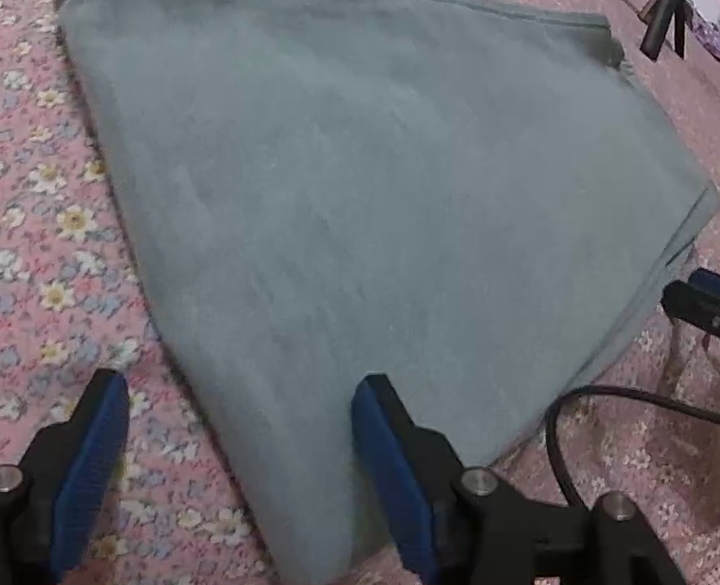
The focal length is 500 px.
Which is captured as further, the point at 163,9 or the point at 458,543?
the point at 163,9

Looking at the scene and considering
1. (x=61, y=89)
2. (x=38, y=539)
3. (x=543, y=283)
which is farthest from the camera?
(x=543, y=283)

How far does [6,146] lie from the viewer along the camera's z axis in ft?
0.399

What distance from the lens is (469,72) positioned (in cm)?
21.1

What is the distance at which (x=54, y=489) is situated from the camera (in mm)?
67

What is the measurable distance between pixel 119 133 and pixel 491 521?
0.139m

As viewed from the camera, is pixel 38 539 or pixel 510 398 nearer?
pixel 38 539

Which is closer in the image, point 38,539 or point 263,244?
point 38,539

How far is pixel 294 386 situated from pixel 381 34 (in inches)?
5.86

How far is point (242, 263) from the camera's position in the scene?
0.137 m

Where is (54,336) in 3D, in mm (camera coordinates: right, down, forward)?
(-80, 13, 114)

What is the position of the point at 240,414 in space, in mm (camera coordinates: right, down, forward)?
(-30, 32, 125)

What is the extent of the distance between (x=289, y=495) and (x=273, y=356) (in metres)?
0.038

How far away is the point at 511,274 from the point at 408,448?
0.103m

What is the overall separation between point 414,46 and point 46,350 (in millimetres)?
185

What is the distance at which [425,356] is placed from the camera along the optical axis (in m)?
0.156

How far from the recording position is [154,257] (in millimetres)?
129

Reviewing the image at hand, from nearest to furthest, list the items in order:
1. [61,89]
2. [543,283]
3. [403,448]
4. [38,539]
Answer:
[38,539] → [403,448] → [61,89] → [543,283]

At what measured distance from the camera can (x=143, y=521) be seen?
0.112 meters

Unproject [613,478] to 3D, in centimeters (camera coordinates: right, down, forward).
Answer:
(11.8, 8.3, 19.3)

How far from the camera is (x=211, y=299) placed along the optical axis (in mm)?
131

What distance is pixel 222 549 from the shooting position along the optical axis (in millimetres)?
118

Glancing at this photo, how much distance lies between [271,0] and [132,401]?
5.95 inches
